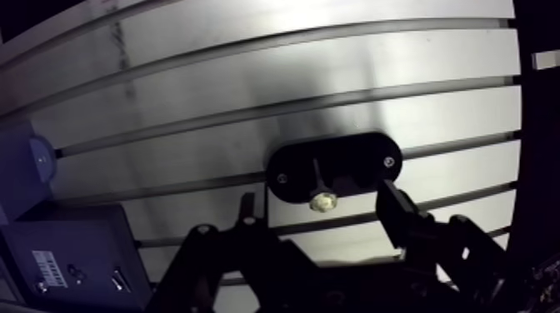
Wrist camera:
**real length of the black oval fixture plate? In centimetres, please.**
10.4 cm.

**Find the depth of the small bolt seen at (389, 161). In centimetres, please.**
22.7 cm.

**To grasp the black oval fixture plate, what opening width is needed? In centimetres, please.**
4.4 cm.

**How far is the small bolt seen at (389, 161) located from the black oval fixture plate seen at (351, 156)? In centimetres, please.**
3.0 cm.

